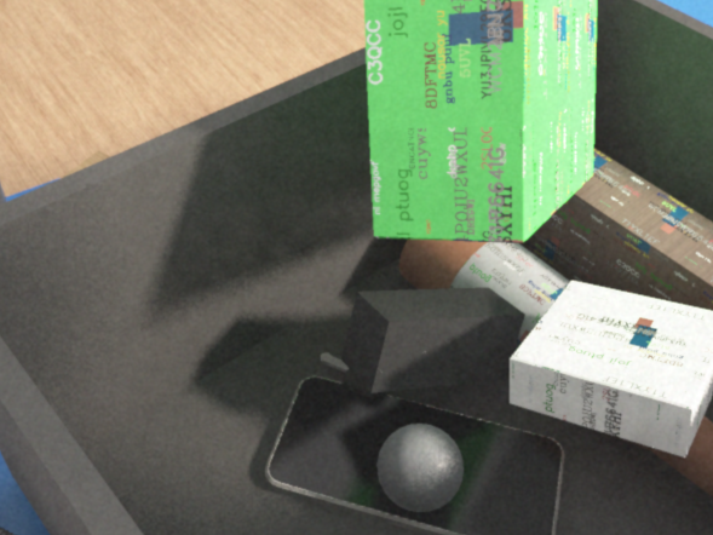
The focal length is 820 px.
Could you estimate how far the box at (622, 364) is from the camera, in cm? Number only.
36.2

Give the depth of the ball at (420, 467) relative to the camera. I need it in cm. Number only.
38.8

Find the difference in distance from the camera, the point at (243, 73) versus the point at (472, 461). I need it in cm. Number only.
149.9

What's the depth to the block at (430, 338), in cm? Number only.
41.3

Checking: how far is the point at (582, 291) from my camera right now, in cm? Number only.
41.8

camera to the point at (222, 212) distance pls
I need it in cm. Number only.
40.1

